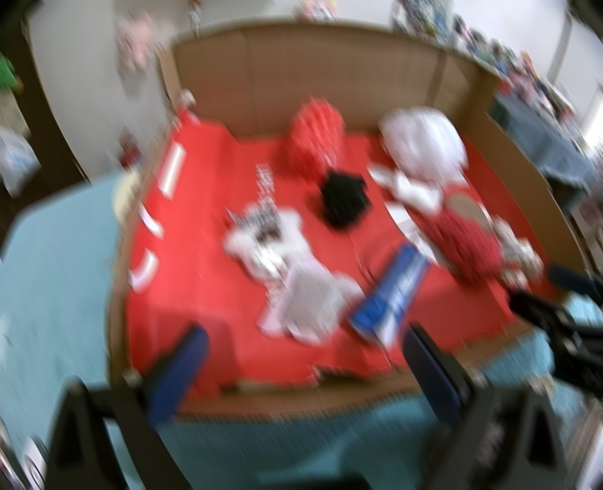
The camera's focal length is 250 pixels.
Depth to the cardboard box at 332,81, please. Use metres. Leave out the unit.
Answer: 0.211
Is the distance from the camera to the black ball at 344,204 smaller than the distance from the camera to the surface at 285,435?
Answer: no
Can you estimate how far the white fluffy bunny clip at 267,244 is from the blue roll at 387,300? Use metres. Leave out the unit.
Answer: 0.087
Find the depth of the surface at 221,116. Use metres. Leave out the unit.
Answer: 0.226
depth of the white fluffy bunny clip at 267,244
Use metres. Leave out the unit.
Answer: 0.167
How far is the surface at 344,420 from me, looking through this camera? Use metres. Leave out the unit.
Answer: 0.121
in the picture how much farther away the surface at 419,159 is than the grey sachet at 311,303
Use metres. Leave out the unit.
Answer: 0.058
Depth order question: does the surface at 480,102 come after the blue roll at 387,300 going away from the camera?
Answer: yes
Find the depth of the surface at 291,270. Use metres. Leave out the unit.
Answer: 0.160
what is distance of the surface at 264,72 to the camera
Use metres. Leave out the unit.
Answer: 0.193
